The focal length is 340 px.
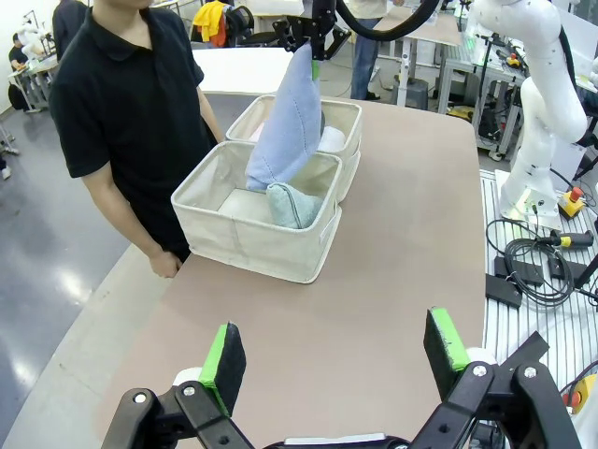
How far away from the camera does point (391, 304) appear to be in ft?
2.03

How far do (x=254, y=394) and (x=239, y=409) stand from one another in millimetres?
34

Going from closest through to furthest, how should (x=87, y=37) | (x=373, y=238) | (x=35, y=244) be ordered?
1. (x=87, y=37)
2. (x=373, y=238)
3. (x=35, y=244)

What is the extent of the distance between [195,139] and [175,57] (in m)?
0.20

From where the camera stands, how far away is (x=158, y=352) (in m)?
0.51

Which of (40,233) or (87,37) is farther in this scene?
(40,233)

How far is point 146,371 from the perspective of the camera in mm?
485

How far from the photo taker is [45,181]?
2187 millimetres

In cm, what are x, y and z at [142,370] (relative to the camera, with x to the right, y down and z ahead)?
(-24.3, 22.7, 48.6)

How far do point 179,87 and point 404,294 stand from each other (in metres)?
0.62

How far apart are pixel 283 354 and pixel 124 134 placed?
50.5cm

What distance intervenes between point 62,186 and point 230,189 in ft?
6.98

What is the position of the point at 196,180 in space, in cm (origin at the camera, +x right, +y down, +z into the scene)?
(-18.8, -10.2, 65.0)

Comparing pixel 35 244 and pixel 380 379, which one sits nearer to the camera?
pixel 380 379

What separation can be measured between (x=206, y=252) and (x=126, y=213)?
228 mm

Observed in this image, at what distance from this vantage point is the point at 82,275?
1.62 metres

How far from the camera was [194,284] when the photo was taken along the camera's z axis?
61.4cm

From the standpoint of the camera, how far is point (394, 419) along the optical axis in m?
0.46

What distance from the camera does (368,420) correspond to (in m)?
0.46

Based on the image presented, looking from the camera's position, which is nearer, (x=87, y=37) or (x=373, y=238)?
(x=87, y=37)

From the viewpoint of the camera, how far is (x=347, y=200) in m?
0.82

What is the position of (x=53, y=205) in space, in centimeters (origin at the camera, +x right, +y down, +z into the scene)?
(-169.7, -18.9, 200.4)

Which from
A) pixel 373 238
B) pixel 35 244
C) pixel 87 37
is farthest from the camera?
pixel 35 244
